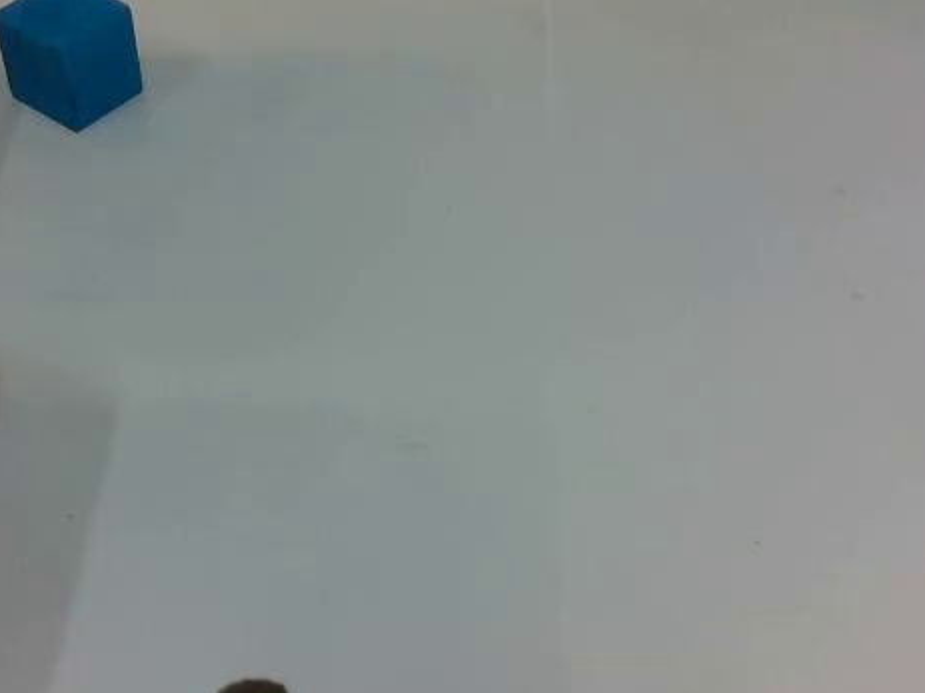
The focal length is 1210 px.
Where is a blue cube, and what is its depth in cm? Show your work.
Location: (66, 50)
Edge pixels: (10, 86), (133, 19)
Size in the image = sqrt((133 - 10)^2 + (86 - 19)^2) = 140 px
Physical size ≈ 7.3 cm
Depth = focal length * physical size / size in the image = 1210 * 7.3 / 140 = 63.1 cm
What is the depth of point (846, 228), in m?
0.580
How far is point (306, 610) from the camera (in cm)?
44.4
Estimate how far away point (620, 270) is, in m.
0.562
